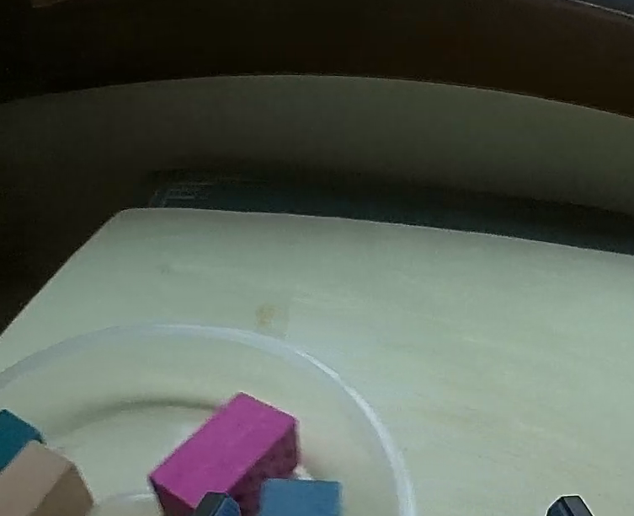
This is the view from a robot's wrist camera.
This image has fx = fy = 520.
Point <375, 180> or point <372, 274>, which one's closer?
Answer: Point <372, 274>.
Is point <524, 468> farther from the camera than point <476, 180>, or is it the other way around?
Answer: Point <476, 180>.
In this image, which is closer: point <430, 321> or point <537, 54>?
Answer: Point <430, 321>.
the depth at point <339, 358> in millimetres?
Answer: 290 millimetres.
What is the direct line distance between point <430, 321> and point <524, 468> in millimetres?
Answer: 124 millimetres.
